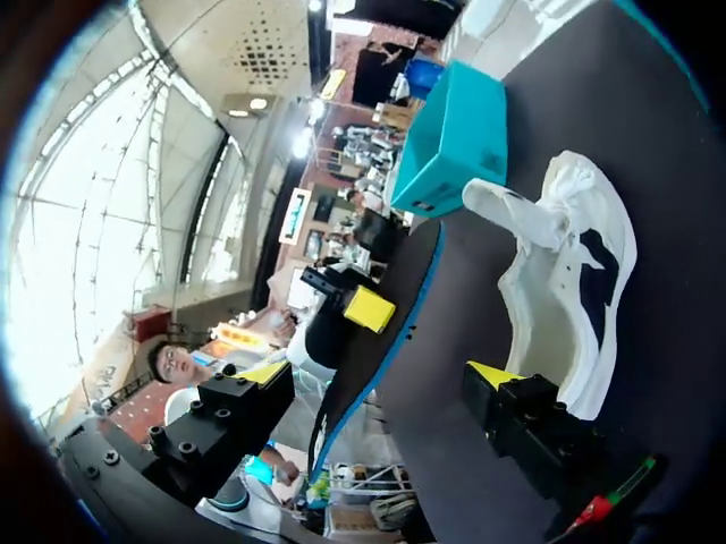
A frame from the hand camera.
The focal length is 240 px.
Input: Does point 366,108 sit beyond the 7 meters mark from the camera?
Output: No.
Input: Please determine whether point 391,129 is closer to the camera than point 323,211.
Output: Yes.
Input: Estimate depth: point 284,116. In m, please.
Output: 5.18 meters.
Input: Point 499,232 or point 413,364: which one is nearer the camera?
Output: Point 499,232.
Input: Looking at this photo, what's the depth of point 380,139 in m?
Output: 3.79 meters.
